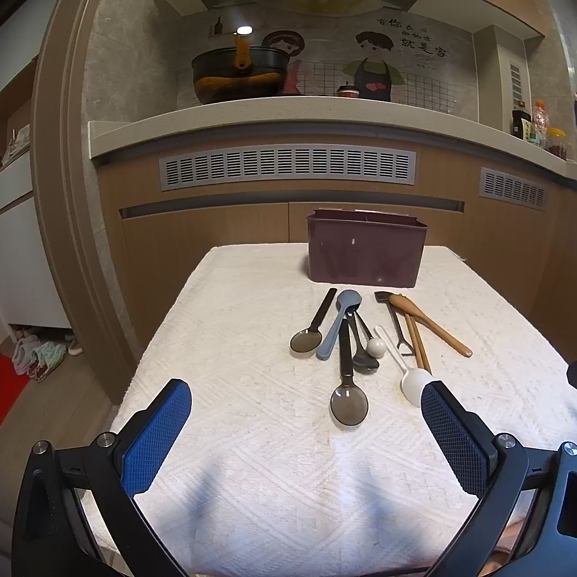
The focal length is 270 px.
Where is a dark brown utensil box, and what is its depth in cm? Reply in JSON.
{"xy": [354, 247], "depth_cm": 40.3}
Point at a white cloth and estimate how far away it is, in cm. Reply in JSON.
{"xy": [260, 485], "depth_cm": 16.4}
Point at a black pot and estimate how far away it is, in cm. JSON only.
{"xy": [219, 81], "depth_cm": 54.8}
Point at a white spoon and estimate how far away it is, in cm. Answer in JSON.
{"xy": [413, 379], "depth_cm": 24.3}
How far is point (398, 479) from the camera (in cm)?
16.4
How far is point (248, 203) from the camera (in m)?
0.59
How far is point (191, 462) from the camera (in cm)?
17.5
